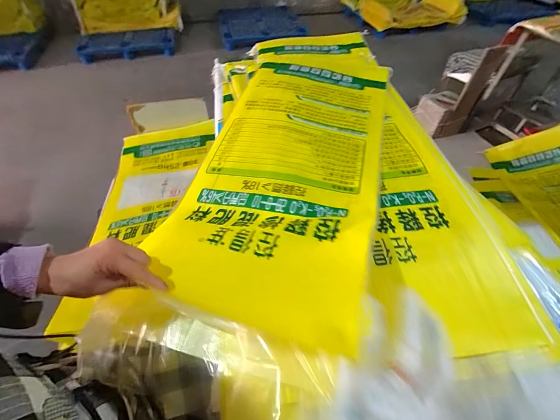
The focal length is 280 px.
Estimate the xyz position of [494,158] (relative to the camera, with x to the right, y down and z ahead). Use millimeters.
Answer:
(1158, -278, 1489)

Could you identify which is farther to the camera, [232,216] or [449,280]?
[232,216]

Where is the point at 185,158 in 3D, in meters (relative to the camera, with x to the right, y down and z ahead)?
(-0.367, -0.200, 1.064)

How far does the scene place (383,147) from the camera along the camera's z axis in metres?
0.624

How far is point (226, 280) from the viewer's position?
0.389 meters

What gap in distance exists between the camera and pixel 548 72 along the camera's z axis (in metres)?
1.665

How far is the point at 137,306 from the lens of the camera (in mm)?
379

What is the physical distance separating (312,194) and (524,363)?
0.382 m

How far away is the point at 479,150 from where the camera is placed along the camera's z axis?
151.9 cm

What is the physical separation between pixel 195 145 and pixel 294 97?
21.41 inches

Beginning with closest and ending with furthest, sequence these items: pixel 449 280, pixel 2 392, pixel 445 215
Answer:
pixel 2 392
pixel 449 280
pixel 445 215

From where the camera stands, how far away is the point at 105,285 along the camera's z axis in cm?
35.0

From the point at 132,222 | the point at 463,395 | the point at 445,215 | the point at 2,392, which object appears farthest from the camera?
the point at 132,222

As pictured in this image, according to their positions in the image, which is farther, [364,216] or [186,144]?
[186,144]

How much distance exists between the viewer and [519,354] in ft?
1.210

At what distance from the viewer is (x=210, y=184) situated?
57.8cm

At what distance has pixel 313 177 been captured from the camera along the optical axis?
21.53 inches

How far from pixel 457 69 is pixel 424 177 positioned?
155.1 centimetres

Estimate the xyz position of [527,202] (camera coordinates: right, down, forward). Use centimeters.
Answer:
(115.5, -3.3, 128.5)

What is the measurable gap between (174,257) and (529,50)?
7.196ft

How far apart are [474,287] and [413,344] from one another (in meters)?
0.278

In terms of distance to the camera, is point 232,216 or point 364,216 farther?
point 232,216

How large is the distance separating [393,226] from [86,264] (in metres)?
0.461
